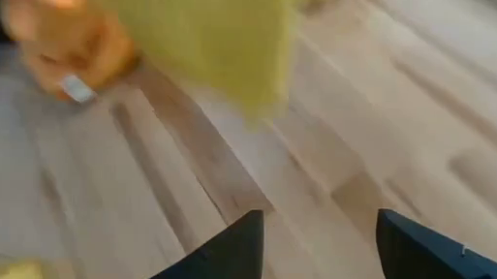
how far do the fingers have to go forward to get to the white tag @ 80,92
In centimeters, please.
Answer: 27.4
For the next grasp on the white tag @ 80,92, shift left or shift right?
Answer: left
